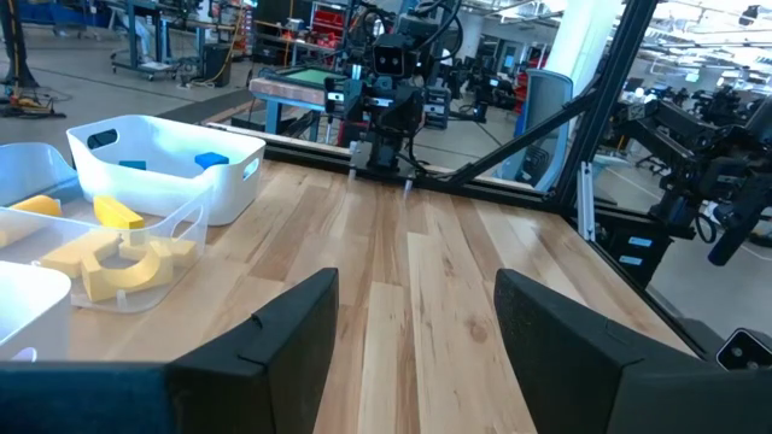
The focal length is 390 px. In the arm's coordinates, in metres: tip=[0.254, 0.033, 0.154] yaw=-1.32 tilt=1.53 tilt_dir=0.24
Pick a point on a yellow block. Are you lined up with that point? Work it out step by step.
Yellow block: pixel (116, 217)
Spot straight below the gripper: below the picture
Error right in the picture ≈ -0.254 m
Error up in the picture ≈ 0.253 m
Picture right, in the arm's axes = (cos(yaw), sin(yaw)) = (cos(-1.32), sin(-1.32)) = (0.248, -0.969)
Picture up, in the arm's axes = (-sin(yaw), cos(yaw)) = (0.969, 0.248)
Move = error right × picture right + error up × picture up = -0.254 × (0.248, -0.969) + 0.253 × (0.969, 0.248) = (0.182, 0.309) m
Target = tip + move = (0.254, 0.033) + (0.182, 0.309) = (0.436, 0.342) m
Length of the move = √(0.182² + 0.309²) = 0.359 m
Lined up (within 0.02 m)? 0.359 ≥ 0.02, so no
